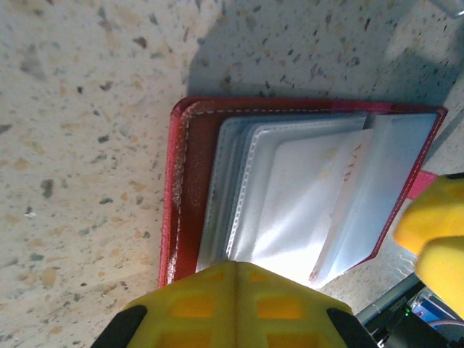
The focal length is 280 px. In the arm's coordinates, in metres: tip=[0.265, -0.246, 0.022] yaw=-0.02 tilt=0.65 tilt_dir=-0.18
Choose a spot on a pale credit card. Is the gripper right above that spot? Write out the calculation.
Pale credit card: at (312, 196)
Going straight down, the gripper lands at: (214, 253)
Gap right in the picture ≈ 0.035 m
Gap up in the picture ≈ 0.019 m
Picture right, in the arm's axes = (cos(yaw), sin(yaw)) = (cos(-0.02), sin(-0.02)) = (1.000, -0.020)
Picture up, in the arm's axes = (-sin(yaw), cos(yaw)) = (0.020, 1.000)
Move = gap right × picture right + gap up × picture up = 0.035 × (1.000, -0.020) + 0.019 × (0.020, 1.000) = (0.035, 0.018) m
Goal = tip + move = (0.265, -0.246) + (0.035, 0.018) = (0.300, -0.228) m
Distance to move = √(0.035² + 0.018²) = 0.039 m
Lined up (within 0.02 m)? 0.039 ≥ 0.02, so no
